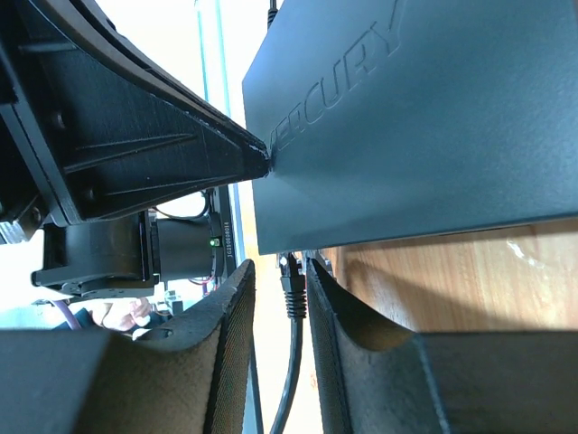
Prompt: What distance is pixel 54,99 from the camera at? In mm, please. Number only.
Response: 119

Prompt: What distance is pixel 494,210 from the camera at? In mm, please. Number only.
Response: 62

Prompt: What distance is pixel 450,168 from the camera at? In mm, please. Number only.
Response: 71

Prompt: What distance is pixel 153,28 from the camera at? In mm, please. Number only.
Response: 476

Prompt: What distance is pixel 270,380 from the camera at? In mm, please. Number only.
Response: 271

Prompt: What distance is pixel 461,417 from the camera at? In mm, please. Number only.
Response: 29

